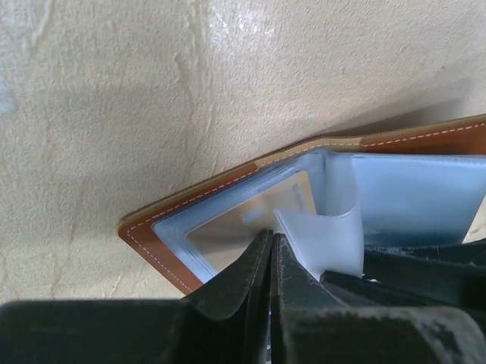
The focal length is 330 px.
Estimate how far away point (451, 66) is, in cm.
13.3
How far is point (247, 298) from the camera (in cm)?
7.6
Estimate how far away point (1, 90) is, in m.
0.077
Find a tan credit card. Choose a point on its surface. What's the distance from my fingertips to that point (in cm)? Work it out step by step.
Where the fingertips would meet: pixel (272, 238), depth ~ 14.8 cm
Tan credit card: pixel (221, 239), depth ~ 14.1 cm
Ahead = object depth - fingertip depth = 14.1 - 14.8 = -0.7 cm
Right of the fingertips ~ -2.2 cm
Down from the fingertips ~ -0.1 cm
Straight-line distance = sqrt(ahead**2 + right**2 + down**2) = sqrt((-0.7)**2 + (-2.2)**2 + (-0.1)**2) = 2.3 cm
